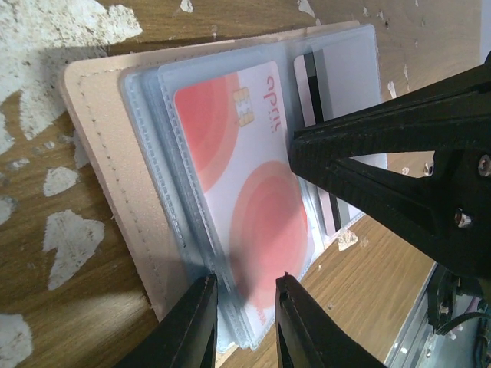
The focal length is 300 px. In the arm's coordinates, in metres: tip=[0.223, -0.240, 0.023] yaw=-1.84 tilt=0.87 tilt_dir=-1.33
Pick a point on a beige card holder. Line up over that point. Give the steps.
Beige card holder: pixel (89, 83)
Where the gripper would land: (236, 291)
Offset right in the picture ≈ -0.041 m
Offset up in the picture ≈ 0.060 m
Picture right, in the arm's axes = (cos(yaw), sin(yaw)) = (cos(-1.84), sin(-1.84)) = (-0.266, -0.964)
Picture up, in the arm's axes = (-sin(yaw), cos(yaw)) = (0.964, -0.266)
Move = offset right · picture right + offset up · picture up = -0.041 · (-0.266, -0.964) + 0.060 · (0.964, -0.266) = (0.069, 0.024) m
New position = tip + move = (0.223, -0.240) + (0.069, 0.024) = (0.292, -0.216) m
Length of the move = √(0.069² + 0.024²) = 0.073 m
Lined up to begin with (within 0.02 m)? 0.073 ≥ 0.02, so no
